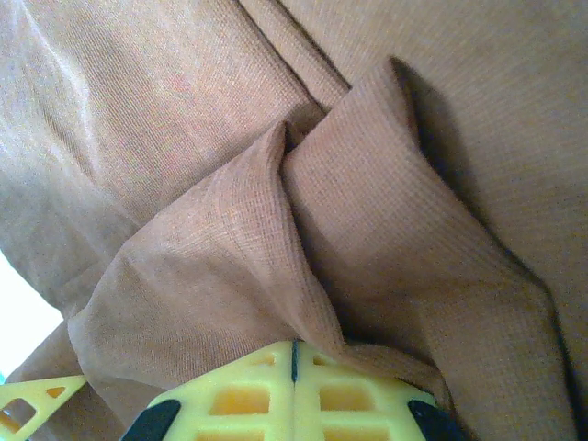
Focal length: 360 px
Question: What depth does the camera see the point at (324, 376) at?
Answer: ~0.072 metres

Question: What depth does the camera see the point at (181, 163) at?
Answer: ~0.115 metres

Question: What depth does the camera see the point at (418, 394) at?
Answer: ~0.066 metres

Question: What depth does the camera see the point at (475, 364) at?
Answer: ~0.068 metres

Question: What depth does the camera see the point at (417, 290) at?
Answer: ~0.073 metres

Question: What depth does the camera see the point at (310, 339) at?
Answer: ~0.078 metres

